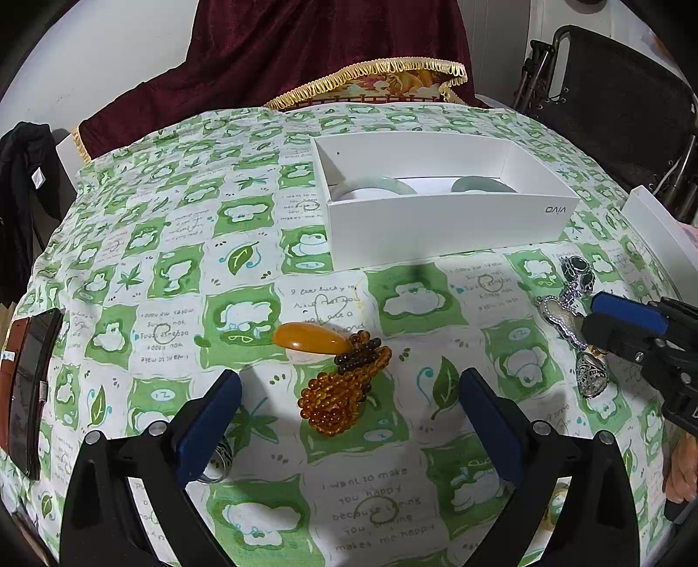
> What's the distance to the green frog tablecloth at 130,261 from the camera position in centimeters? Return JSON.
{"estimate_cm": 15.7}
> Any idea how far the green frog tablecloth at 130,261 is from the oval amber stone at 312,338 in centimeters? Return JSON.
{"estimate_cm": 16.9}
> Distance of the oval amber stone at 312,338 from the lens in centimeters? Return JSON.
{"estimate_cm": 11.1}
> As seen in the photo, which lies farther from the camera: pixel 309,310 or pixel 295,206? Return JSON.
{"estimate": "pixel 295,206"}
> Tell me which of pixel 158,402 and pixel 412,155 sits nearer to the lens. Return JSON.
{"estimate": "pixel 158,402"}
